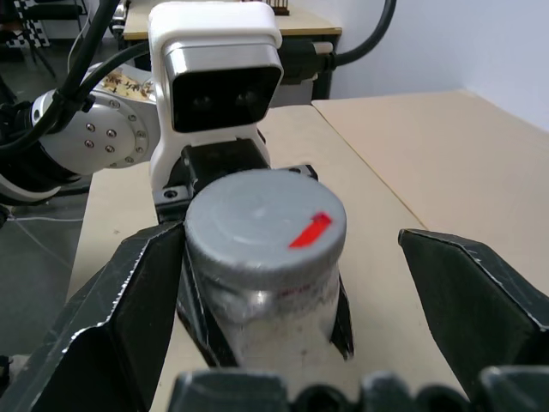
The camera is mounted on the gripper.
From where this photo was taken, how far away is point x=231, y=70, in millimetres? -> 117 mm.
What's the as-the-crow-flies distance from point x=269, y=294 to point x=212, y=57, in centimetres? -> 8.0 cm.
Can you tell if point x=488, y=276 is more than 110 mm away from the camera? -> Nope.
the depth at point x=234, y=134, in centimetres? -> 16.1 cm.
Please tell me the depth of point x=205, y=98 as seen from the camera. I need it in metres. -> 0.127 m.
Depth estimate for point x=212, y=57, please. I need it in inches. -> 4.5 in.
